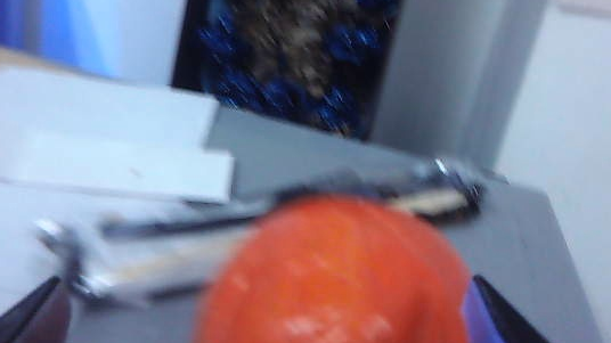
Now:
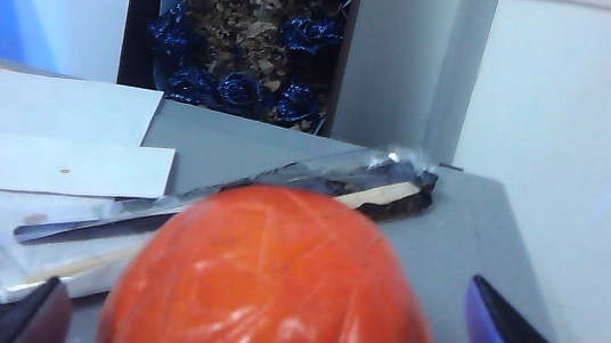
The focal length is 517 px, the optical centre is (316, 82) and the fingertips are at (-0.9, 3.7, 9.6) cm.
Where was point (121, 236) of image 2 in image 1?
[197, 237]
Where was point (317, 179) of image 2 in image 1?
[372, 190]
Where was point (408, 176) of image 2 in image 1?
[457, 188]
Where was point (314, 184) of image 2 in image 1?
[369, 194]
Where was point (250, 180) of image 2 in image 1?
[307, 187]
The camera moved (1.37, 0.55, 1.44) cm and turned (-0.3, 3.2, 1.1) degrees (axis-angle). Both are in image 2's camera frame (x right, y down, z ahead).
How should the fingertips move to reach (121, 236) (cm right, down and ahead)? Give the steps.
Match in image 1: (197, 237)
Lens distortion: small
With the camera's turn undone = (197, 237) rotated by (0.3, -3.2, -1.1) degrees = (169, 239)
Disparity in x = 169 − 121 = 48 px
Pixels from centre = 169 − 316 = -147 px
Depth = (focal length × move right − pixels from centre × move ahead) / disparity = (517 × 1.37 − (-147) × 1.44) / 48 = (708.29 − (-211.68)) / 48 = 919.97 / 48 = 19.2 cm
Right of the camera = (x − centre x) × depth / focal length = (121 − 316) × 19.2 / 517 = -7.2 cm
Down from the camera = (y − centre y) × depth / focal length = (236 − 82) × 19.2 / 517 = 5.7 cm
Offset = (right, down, depth) − fingertips = (-7.2, 5.7, 19.2) − (-0.9, 3.7, 9.6) = (-6.3, 2.0, 9.6) cm
If I closed now, would that point be between the fingertips? no
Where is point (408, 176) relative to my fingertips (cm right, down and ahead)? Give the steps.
Match in image 1: (457, 188)
Lens distortion: small
With the camera's turn undone = (457, 188) rotated by (0.3, -3.2, -1.1) degrees = (428, 181)
Disparity in x = 428 − 408 = 20 px
Pixels from centre = 428 − 316 = 112 px
Depth = (focal length × move right − pixels from centre × move ahead) / disparity = (517 × 1.37 − 112 × 1.44) / 20 = (708.29 − 161.28) / 20 = 547.01 / 20 = 27.4 cm
Right of the camera = (x − centre x) × depth / focal length = (408 − 316) × 27.4 / 517 = 4.9 cm
Down from the camera = (y − centre y) × depth / focal length = (176 − 82) × 27.4 / 517 = 5.0 cm
Offset = (right, down, depth) − fingertips = (4.9, 5.0, 27.4) − (-0.9, 3.7, 9.6) = (5.8, 1.3, 17.8) cm
If I closed now, would that point be between the fingertips? no
